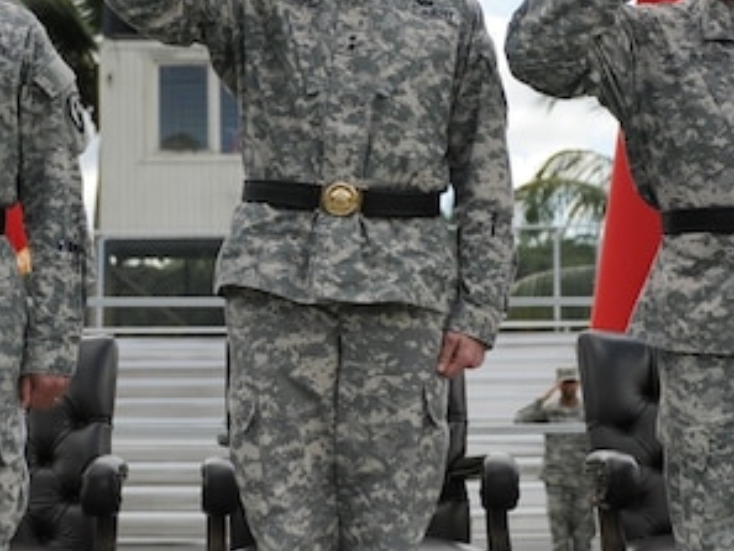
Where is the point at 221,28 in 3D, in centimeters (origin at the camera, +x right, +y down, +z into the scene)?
(-30, -51, 356)

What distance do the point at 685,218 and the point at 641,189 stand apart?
20 centimetres

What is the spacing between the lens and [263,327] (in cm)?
347

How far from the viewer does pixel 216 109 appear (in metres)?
18.8

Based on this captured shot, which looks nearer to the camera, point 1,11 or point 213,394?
point 1,11

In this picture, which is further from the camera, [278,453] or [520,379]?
[520,379]

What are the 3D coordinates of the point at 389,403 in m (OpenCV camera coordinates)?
(0.04, 0.26, 3.46)

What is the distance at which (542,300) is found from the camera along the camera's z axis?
15410mm

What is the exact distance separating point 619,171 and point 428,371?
2.52 meters

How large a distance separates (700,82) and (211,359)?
13.0 metres

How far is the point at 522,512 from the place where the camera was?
49.5 feet

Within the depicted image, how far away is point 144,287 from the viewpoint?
16153 millimetres

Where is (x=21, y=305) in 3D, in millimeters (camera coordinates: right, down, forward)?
(-707, 60, 3513)

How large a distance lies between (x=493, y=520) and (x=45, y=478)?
1.25 m

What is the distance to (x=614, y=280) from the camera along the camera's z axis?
583cm

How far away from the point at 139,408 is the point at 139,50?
189 inches

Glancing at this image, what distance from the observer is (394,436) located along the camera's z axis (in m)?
3.46

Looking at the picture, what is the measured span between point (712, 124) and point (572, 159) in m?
19.8

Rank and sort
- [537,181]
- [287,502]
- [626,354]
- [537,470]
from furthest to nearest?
[537,181] > [537,470] > [626,354] > [287,502]

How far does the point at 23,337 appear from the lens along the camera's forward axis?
3.52 m

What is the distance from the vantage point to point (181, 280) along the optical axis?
16.3m

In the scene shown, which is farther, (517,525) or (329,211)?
(517,525)

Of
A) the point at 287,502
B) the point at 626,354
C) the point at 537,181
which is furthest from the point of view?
the point at 537,181
